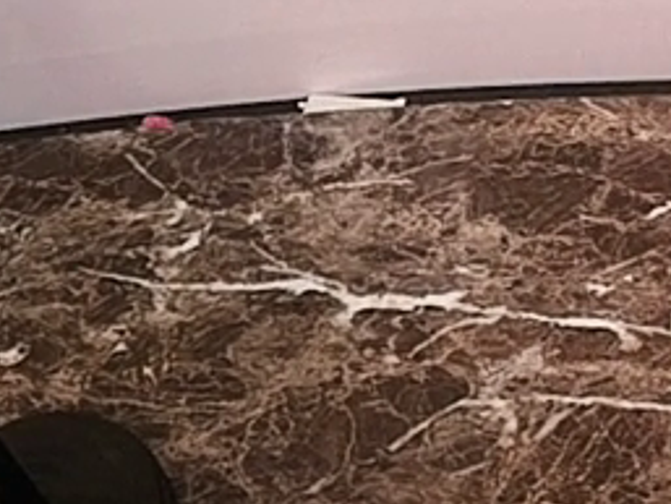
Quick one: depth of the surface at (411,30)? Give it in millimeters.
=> 526
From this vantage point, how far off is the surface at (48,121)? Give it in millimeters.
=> 569
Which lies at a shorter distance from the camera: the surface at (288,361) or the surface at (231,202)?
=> surface at (288,361)
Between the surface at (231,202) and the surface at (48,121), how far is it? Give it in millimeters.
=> 170
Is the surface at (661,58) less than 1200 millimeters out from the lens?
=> Yes
